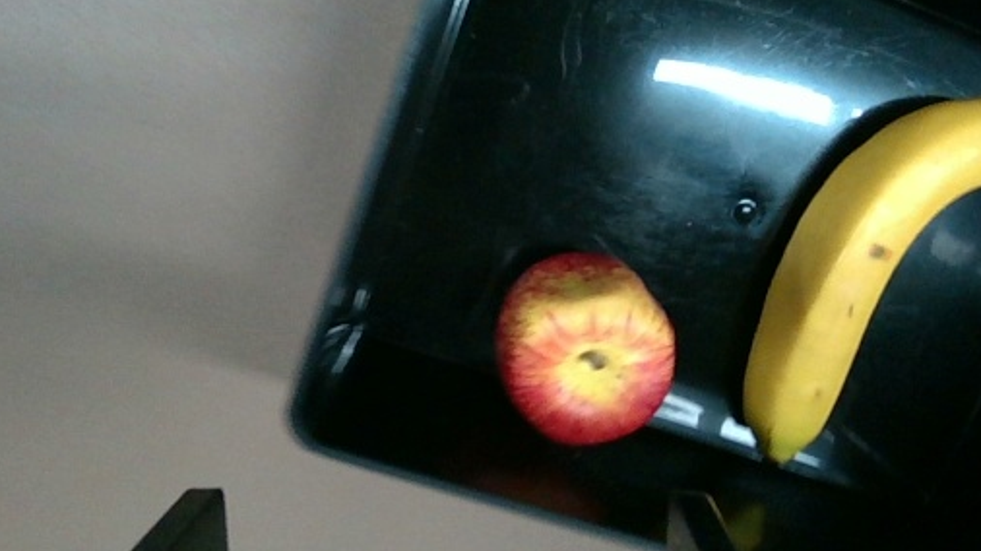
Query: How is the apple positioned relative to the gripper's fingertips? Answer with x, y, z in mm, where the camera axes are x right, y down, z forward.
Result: (43, -31, 106)
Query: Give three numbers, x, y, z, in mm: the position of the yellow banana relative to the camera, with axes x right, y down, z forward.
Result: (182, -39, 303)
